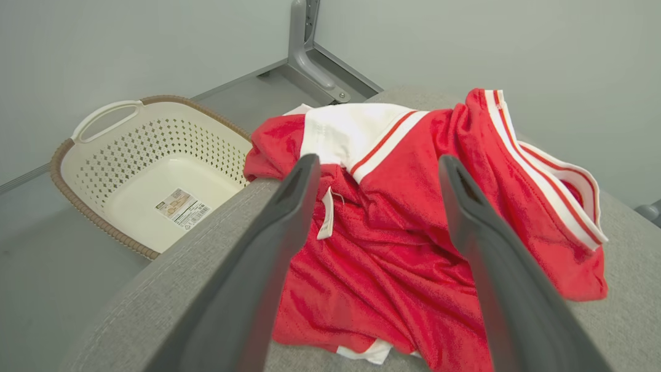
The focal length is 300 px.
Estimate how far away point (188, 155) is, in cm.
62.7
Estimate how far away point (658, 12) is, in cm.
46.7
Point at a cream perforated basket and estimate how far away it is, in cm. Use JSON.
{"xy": [148, 163], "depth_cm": 59.3}
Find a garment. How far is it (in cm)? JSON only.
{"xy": [400, 230], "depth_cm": 21.0}
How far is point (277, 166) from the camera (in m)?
0.274
